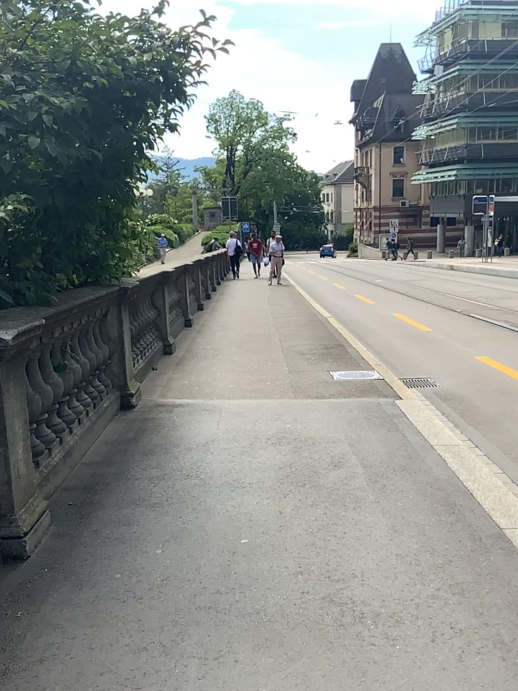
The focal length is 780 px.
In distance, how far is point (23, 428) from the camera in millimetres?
3620

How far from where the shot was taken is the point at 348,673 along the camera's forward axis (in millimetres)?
2594

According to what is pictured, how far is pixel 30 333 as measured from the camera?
3.64 meters

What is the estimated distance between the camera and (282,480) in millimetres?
4581

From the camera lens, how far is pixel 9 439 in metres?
3.45

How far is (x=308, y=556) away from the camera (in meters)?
3.54

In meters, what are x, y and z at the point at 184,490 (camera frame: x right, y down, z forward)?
(-0.42, 0.83, 4.41)

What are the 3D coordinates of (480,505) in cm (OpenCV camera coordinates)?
(122, 89, 425)

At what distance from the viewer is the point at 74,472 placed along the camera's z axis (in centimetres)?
476

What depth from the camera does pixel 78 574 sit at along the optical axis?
334cm

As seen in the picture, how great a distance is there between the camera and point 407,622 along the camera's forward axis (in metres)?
2.94

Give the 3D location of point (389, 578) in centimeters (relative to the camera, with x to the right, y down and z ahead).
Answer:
(56, 101, 332)
